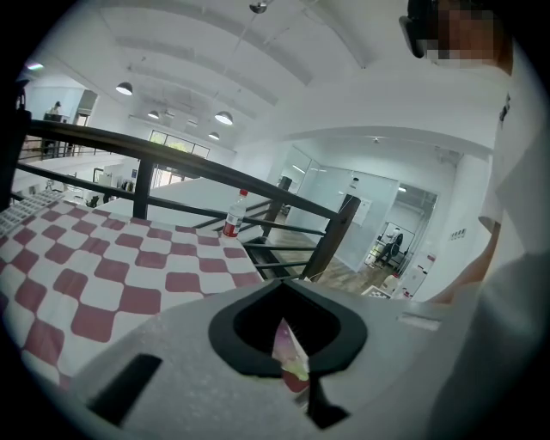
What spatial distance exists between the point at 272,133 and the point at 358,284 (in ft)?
13.958

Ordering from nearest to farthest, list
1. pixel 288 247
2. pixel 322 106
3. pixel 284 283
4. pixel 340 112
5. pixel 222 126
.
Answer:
pixel 284 283
pixel 288 247
pixel 340 112
pixel 322 106
pixel 222 126

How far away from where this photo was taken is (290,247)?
111.6cm

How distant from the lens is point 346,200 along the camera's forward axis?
1478 millimetres

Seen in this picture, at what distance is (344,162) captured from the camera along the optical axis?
3.736 meters

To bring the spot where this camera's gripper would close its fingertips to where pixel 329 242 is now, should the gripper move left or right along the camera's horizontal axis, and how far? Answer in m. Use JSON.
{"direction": "right", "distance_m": 0.636}

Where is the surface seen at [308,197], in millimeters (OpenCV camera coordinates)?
(1090, -805, 4685)

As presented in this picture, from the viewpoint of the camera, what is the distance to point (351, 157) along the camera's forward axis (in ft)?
11.621

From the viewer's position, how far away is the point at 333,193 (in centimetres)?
392.9

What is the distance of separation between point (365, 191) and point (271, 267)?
137.11 inches

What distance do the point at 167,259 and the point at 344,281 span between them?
284.2 cm

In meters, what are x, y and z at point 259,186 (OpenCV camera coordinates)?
(-0.107, -0.178, 0.702)

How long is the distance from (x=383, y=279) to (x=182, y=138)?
9.392 meters

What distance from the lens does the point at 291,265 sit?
4.059ft

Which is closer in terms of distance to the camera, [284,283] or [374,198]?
[284,283]

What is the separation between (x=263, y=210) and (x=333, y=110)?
2.297 metres

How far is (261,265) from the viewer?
1.023 meters

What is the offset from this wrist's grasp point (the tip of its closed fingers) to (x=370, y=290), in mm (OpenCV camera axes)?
(233, 135, 163)

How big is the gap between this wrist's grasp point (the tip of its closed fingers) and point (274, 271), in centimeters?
206.5

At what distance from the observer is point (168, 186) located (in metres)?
1.529

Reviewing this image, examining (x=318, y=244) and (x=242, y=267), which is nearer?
(x=242, y=267)

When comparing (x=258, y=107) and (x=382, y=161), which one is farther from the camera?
(x=258, y=107)

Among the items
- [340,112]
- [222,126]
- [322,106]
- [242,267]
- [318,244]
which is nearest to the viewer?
[242,267]

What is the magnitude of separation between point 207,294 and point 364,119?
2.328 metres

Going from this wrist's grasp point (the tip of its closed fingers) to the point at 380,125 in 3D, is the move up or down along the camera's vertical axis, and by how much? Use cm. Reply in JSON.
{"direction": "up", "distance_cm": 122.7}

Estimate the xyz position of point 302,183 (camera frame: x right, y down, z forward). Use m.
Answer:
(0.826, -1.247, 4.425)

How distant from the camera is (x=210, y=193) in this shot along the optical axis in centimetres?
195.1
